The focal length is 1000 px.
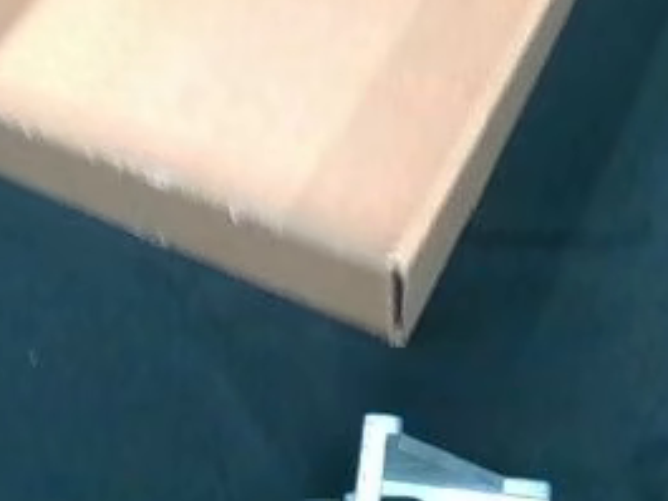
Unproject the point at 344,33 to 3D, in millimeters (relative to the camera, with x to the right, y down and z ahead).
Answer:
(3, -73, 328)

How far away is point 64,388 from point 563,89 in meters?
0.177

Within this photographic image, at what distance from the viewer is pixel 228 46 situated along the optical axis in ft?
1.076

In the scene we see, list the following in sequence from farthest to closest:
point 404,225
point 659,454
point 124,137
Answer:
point 124,137, point 404,225, point 659,454

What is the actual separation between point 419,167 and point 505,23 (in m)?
0.065

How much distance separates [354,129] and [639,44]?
9.8cm

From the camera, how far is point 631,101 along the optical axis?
0.311 m

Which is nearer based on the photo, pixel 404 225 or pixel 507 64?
pixel 507 64

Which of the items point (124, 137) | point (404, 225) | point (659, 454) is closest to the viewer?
point (659, 454)

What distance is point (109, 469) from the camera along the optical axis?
0.855ft

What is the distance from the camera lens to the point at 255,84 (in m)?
0.319

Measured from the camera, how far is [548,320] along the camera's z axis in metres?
0.276

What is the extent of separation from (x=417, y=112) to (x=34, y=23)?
13.8 cm

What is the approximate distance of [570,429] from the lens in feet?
0.857

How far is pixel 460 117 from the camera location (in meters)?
0.309

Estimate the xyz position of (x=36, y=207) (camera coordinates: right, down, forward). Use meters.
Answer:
(-0.092, -0.013, 0.302)

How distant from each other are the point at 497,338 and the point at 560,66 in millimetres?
99

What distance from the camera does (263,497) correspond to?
0.839 ft

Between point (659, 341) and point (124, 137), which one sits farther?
point (124, 137)

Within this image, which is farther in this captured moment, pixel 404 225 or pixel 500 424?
pixel 404 225

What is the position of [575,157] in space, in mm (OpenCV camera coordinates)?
(73, -28, 302)

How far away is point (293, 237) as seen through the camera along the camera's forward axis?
0.813ft

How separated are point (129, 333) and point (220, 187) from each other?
0.053 m
